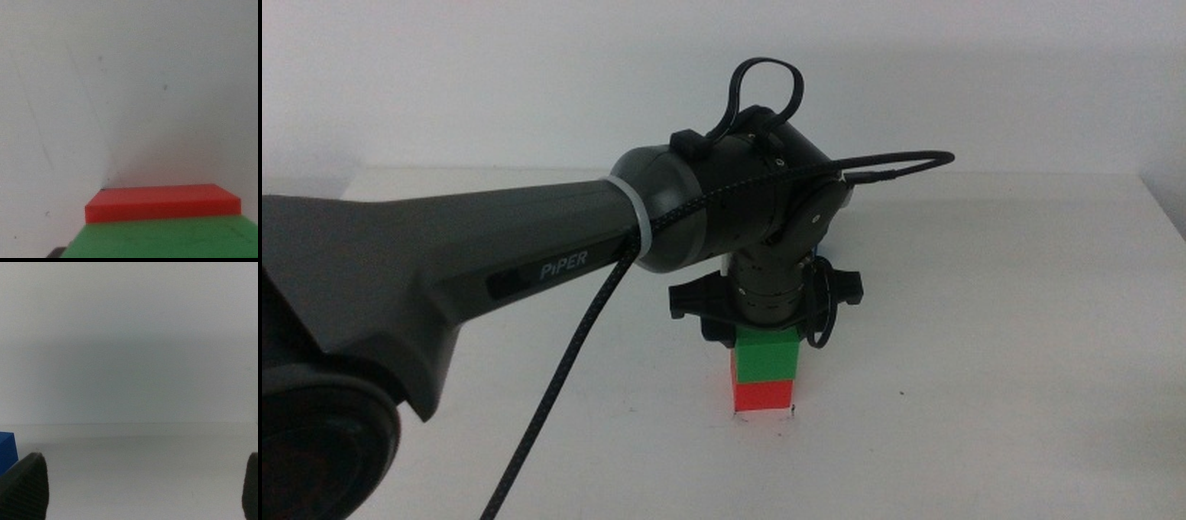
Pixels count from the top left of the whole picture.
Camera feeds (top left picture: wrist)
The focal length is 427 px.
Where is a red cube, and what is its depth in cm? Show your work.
Pixel: (163, 201)
Endpoints: (85, 207), (238, 197)
Apparent size = √((238 - 85)² + (207 - 197)²) = 153 px
True size ≈ 5.6 cm
Distance = focal length · true size / apparent size = 427 · 5.6 / 153 = 15.6 cm
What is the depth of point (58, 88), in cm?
17.5
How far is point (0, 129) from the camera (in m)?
0.176
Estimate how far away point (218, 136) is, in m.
0.178
